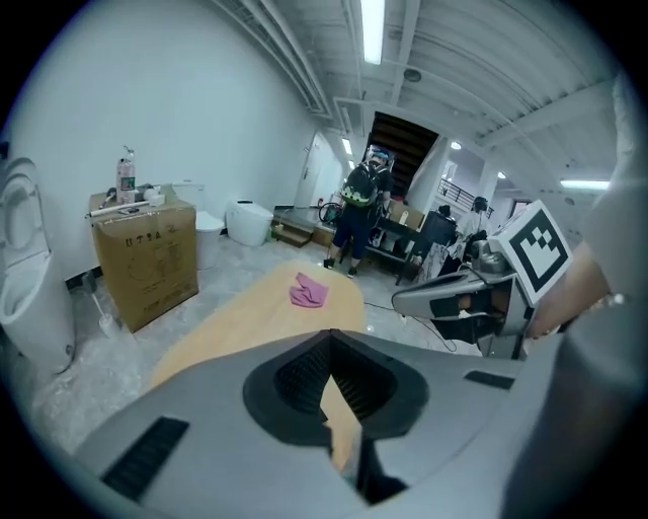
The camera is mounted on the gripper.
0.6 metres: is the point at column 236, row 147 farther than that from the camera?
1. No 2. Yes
2
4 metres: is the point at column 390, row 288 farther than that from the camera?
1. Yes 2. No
2
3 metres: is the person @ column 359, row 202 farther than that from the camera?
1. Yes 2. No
2
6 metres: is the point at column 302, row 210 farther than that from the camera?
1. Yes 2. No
2
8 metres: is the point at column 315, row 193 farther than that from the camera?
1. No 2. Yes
1
